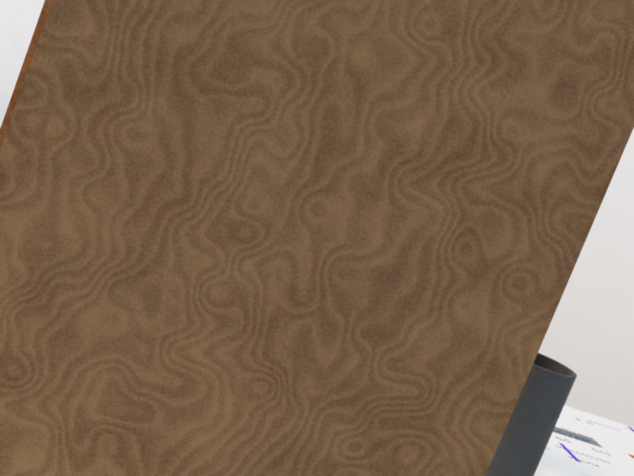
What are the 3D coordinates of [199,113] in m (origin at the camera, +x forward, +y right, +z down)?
(0.554, -0.051, -0.054)

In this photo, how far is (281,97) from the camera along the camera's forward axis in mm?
557

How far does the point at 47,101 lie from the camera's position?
545 mm

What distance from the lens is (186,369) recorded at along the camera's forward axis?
1.891 feet

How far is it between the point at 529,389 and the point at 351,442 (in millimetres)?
499

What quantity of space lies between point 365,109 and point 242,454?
6.66 inches

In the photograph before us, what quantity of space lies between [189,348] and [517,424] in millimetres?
553

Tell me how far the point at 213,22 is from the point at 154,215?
8.8cm

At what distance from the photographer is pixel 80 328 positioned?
1.859 ft

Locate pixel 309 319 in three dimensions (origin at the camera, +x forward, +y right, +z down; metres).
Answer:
(0.578, -0.003, 0.037)

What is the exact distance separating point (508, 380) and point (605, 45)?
6.31 inches

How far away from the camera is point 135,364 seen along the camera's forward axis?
1.880ft

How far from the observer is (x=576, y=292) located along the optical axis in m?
4.896

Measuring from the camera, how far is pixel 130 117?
0.551 m

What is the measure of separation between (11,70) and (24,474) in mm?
4021

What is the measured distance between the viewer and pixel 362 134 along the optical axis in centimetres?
56.4

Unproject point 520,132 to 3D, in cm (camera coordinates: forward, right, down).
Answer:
(57.2, 9.2, -4.7)

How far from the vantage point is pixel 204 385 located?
579mm
